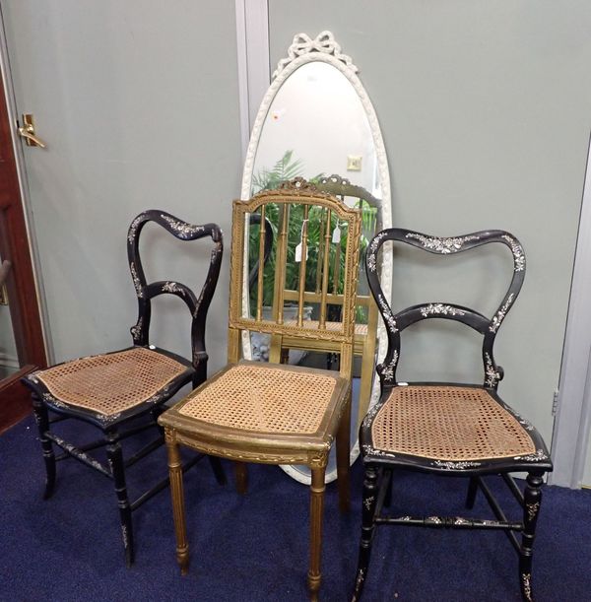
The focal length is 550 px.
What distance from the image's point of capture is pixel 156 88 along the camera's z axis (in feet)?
6.34

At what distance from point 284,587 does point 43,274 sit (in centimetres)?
162

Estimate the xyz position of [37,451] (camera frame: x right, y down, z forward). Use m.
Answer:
(-1.00, 0.58, 2.14)

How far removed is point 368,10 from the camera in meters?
1.63

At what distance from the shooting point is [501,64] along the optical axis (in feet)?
5.18

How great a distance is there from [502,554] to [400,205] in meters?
1.10

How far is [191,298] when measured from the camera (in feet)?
6.03

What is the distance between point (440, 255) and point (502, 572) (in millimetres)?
955

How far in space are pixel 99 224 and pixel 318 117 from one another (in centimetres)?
101

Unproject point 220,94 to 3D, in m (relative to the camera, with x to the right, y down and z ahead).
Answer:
(-0.26, -0.70, 1.87)

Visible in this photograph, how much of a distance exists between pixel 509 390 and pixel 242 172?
1178 mm

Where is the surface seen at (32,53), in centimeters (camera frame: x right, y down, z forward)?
(-99, -92, 206)

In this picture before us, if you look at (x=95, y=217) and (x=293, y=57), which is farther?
(x=95, y=217)

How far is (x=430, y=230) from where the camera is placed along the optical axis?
1.77 meters

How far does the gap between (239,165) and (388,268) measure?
0.64 m

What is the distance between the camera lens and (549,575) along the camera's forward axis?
5.12 ft

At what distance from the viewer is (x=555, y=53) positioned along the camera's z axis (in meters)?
1.53

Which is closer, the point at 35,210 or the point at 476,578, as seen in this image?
the point at 476,578

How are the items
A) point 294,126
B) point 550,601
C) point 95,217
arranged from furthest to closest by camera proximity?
point 95,217, point 294,126, point 550,601

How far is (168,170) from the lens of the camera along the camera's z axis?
201 centimetres

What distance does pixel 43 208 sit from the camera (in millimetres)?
2262

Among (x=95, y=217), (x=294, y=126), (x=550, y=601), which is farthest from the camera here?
(x=95, y=217)
